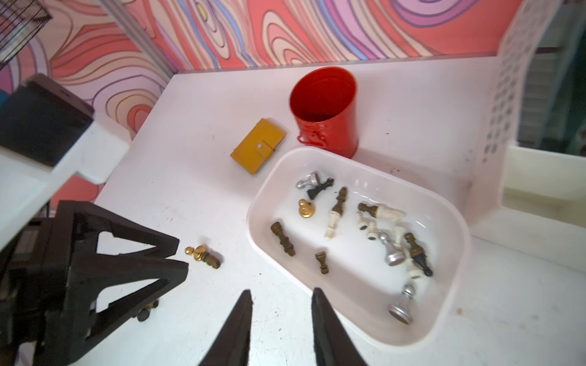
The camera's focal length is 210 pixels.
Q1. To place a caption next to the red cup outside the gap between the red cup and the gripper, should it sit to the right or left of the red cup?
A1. Right.

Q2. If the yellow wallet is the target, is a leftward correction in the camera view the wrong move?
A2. No.

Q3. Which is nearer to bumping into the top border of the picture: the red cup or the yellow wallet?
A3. The red cup.

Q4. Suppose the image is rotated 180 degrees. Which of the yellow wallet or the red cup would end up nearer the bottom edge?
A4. The red cup.

